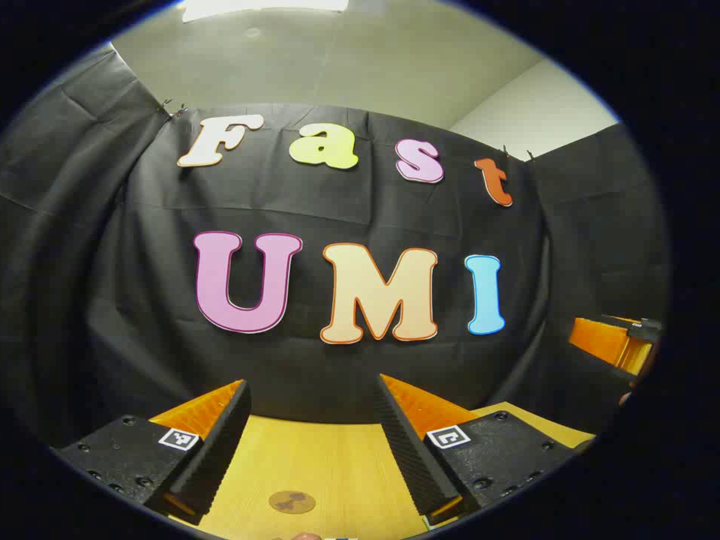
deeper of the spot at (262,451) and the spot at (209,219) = spot at (209,219)
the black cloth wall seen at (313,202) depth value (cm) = 72.3
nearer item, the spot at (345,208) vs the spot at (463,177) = spot at (345,208)
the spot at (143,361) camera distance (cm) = 46.8
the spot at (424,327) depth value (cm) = 67.4
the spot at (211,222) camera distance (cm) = 62.7
